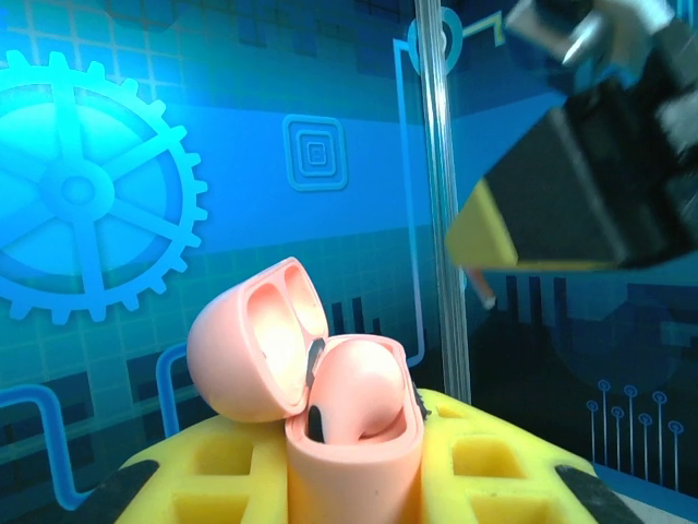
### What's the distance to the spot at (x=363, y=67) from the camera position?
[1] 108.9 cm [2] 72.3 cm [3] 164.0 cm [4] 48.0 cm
2

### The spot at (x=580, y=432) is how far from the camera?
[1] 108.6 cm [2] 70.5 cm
2

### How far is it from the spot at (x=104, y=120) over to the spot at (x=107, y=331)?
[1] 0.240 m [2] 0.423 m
1

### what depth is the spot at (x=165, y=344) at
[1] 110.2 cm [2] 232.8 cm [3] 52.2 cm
3

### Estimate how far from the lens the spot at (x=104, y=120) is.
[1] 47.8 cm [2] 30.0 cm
1

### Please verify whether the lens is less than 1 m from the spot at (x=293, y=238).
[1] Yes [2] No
1

